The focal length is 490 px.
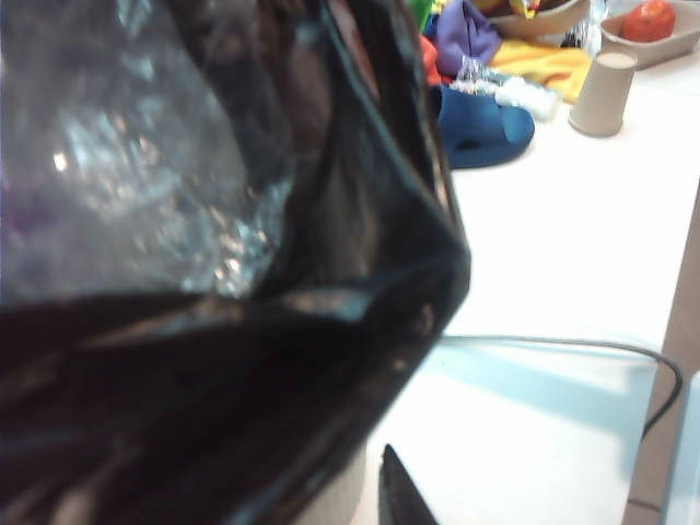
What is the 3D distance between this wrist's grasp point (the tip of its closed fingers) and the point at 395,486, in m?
0.018

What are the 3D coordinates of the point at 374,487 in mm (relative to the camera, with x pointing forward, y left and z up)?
(421, -13, -189)

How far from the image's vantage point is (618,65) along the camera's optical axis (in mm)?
656

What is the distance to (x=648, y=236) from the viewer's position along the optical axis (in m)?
0.587

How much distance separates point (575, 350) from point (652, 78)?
22.32 inches

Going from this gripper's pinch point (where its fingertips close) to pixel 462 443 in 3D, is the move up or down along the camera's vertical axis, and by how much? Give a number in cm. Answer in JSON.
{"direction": "down", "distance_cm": 12.1}

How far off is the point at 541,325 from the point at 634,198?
0.245 metres

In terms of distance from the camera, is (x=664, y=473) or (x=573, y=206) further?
(x=573, y=206)

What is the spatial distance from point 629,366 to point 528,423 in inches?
4.70

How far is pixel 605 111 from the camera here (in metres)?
0.694

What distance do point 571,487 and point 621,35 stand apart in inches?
30.02

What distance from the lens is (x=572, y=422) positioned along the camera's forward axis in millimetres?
447

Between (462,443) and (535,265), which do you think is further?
(535,265)

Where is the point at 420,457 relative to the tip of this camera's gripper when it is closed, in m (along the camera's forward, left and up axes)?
(0.340, -0.063, -0.131)

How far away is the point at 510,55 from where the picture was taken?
82.7 cm

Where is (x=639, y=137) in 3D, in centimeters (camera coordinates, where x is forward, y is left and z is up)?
(71.1, -39.9, 18.1)

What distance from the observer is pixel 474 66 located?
32.12 inches

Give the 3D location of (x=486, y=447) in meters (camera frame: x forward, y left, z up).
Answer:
(0.437, -0.111, -0.161)

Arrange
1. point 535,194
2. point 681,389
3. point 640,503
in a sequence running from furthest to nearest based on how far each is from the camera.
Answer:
1. point 535,194
2. point 681,389
3. point 640,503

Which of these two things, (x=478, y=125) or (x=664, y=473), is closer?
(x=664, y=473)

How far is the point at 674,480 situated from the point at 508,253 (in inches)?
10.71

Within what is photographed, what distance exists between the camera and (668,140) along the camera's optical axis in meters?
0.702

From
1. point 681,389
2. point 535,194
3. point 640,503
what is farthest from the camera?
point 535,194

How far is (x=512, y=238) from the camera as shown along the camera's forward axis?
598 millimetres

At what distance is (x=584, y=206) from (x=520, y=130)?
14.5 cm

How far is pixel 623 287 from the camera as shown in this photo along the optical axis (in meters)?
0.541
